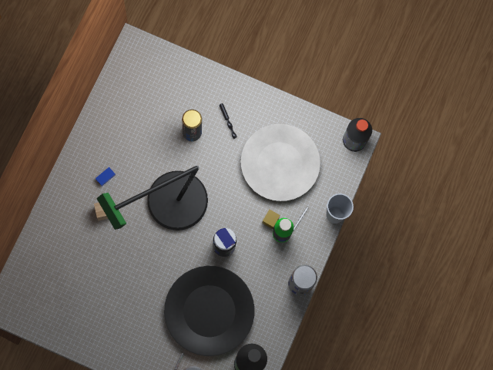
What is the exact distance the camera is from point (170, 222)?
2913 millimetres

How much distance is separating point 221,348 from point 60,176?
0.635 meters

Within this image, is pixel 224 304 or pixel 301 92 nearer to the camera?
pixel 224 304

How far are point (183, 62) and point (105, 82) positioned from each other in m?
0.224

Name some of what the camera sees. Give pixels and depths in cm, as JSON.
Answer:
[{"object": "block", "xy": [270, 219], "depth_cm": 291.5}, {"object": "bottle", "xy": [357, 134], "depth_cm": 288.8}]

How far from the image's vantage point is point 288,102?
119.07 inches

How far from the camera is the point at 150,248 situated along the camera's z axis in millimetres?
2912

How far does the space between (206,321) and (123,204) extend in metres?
0.442

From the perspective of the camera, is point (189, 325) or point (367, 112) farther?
point (367, 112)

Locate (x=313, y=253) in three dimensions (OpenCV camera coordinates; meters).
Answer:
(0.182, 0.184, 2.929)

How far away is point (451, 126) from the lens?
376.3 cm

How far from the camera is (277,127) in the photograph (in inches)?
117.46

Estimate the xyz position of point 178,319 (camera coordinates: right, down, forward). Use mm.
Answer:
(-180, 354, 2862)

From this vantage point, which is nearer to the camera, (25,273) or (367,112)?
(25,273)

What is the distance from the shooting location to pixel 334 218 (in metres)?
2.852

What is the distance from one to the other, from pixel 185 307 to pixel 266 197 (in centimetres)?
36.6

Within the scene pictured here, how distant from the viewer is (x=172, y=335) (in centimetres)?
284.3

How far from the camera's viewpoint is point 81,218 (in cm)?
292.2
